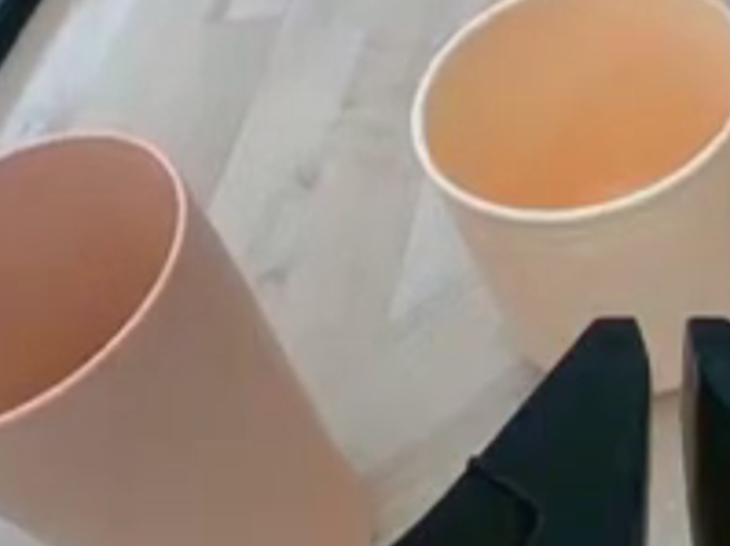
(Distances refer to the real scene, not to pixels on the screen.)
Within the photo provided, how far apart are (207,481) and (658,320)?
0.11 metres

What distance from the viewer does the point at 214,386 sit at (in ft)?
0.84

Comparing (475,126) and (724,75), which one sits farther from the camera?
(475,126)

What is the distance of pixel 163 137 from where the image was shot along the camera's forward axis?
55.1 centimetres

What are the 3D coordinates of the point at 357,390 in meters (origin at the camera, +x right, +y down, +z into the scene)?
(-0.001, 0.035, 0.367)

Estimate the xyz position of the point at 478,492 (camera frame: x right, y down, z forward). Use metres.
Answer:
(0.007, 0.013, 0.072)

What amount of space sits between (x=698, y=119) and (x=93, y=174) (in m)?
0.15

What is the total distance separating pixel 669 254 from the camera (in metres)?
0.27

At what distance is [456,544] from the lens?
2.61 inches

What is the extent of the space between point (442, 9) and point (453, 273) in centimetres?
15.8

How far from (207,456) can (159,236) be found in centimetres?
5.2

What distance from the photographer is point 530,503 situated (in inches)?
2.77

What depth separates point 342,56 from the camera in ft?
1.78

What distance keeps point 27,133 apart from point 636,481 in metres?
0.55

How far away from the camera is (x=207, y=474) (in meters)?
0.26

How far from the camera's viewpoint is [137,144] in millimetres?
262

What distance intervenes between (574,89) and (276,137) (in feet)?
0.72

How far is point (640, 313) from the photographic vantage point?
288 millimetres

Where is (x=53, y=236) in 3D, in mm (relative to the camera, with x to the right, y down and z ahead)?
(-69, -9, 286)
